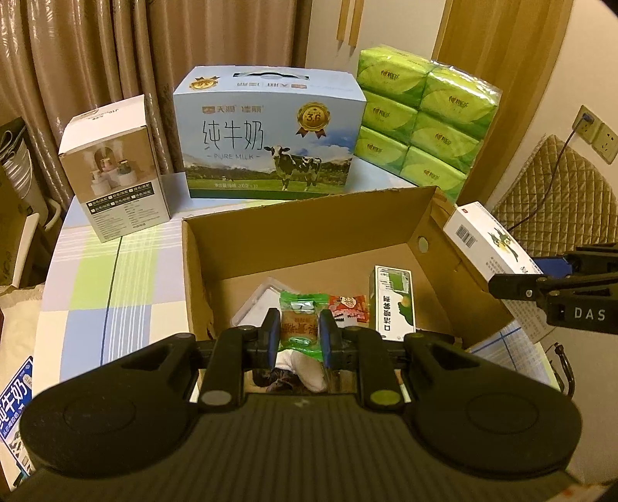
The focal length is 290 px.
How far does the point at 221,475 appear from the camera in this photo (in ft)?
0.12

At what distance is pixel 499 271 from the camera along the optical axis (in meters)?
0.18

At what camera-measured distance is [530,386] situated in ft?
0.16

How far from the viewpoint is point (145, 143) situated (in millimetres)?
325

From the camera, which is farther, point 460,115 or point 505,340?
point 460,115

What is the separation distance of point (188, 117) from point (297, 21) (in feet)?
3.31

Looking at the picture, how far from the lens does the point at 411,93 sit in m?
0.44

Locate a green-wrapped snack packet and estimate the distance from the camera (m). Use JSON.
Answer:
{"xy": [299, 328], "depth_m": 0.143}

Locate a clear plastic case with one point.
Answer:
[253,305]

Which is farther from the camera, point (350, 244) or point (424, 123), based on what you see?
point (424, 123)

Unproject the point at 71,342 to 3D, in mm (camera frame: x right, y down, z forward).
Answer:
(-323, 136, 291)

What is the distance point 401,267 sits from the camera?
434 millimetres

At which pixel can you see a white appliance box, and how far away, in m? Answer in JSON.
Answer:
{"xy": [116, 170], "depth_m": 0.326}

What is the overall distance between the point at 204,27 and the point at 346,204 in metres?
1.07

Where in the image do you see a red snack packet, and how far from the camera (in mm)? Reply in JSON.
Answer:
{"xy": [350, 307], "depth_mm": 367}

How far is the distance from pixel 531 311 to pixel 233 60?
4.268 feet

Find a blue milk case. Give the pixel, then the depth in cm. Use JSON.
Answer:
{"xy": [270, 135], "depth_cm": 39.8}

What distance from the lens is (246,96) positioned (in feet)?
1.14

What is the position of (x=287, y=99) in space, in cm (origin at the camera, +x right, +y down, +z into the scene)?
(-2.0, -19.7, 35.5)

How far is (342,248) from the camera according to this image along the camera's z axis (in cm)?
41.6

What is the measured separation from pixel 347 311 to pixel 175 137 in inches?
49.40

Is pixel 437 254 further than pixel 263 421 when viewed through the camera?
Yes

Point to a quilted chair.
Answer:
(556,193)
